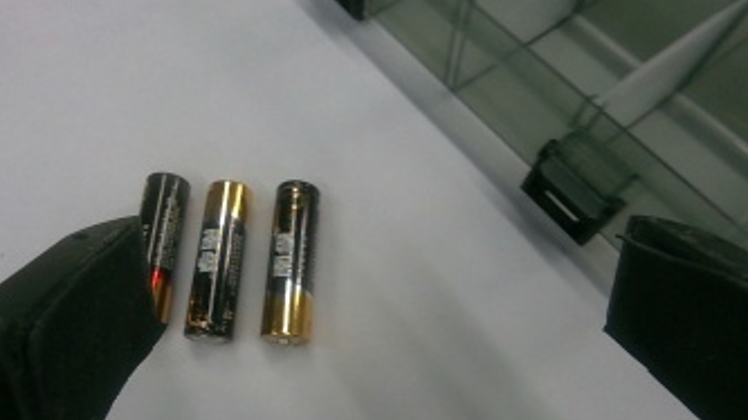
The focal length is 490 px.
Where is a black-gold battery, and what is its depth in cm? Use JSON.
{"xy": [288, 299], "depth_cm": 13.8}
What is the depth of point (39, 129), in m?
0.18
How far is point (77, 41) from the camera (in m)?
0.20
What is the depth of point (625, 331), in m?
0.09
